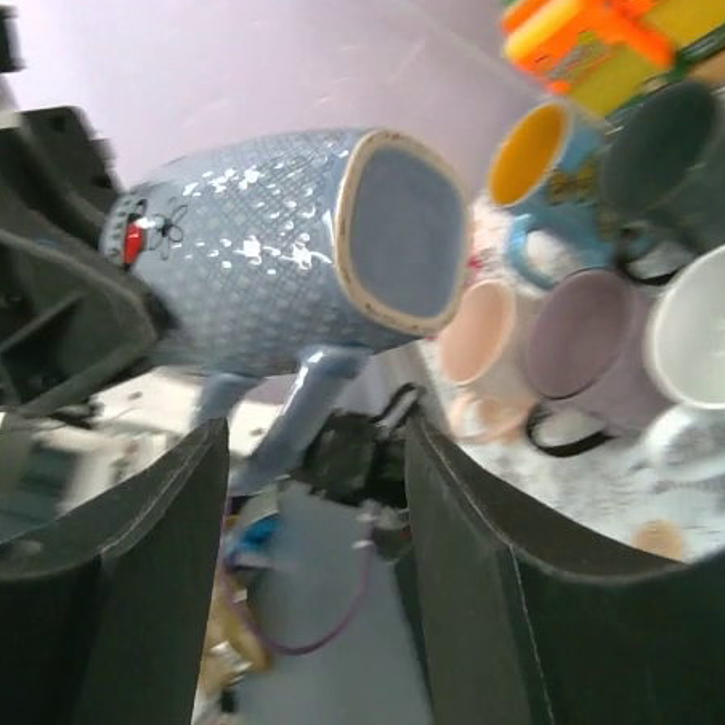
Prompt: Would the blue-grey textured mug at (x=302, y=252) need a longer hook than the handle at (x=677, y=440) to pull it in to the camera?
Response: No.

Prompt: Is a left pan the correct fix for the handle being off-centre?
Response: No.

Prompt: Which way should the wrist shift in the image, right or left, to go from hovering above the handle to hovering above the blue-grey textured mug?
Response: Left.

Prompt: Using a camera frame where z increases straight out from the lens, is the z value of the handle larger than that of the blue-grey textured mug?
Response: Yes.

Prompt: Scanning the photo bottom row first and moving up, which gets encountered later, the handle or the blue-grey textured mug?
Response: The blue-grey textured mug.

